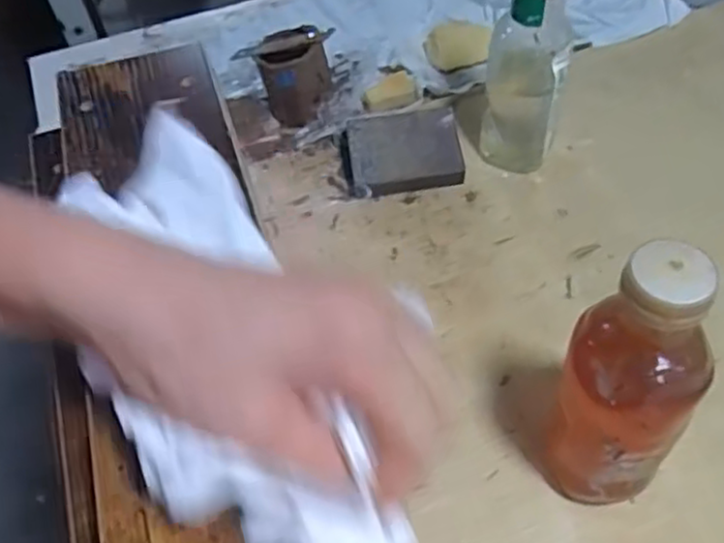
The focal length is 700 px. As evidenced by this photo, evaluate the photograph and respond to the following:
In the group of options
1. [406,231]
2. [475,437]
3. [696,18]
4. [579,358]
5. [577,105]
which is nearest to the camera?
[579,358]

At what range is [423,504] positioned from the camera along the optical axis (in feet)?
1.510

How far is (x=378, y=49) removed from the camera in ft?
2.392

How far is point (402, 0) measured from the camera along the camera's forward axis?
2.649 feet

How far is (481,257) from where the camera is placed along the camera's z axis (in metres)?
0.580

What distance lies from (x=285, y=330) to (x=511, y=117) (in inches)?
17.90

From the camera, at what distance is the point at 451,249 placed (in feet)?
1.918

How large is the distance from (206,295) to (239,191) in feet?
0.250

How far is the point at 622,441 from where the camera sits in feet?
1.214

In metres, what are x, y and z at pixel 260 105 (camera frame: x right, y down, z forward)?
(-0.104, -0.172, 0.725)

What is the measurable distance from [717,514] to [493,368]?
0.171m

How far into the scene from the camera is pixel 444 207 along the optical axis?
614 mm

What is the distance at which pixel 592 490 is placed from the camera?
16.82 inches

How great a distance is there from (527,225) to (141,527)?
17.00 inches

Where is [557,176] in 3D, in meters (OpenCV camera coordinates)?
(0.175, -0.085, 0.626)

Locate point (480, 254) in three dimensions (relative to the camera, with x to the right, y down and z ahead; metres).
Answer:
(0.099, -0.015, 0.582)

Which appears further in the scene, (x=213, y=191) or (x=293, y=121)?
(x=293, y=121)

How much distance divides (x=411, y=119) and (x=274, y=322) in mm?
441

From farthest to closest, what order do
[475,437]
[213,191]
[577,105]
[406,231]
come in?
1. [577,105]
2. [406,231]
3. [475,437]
4. [213,191]

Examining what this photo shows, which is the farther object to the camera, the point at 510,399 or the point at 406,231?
the point at 406,231

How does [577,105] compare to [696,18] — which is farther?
[696,18]

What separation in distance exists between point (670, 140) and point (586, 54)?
0.138m

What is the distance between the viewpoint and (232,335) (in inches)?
8.48
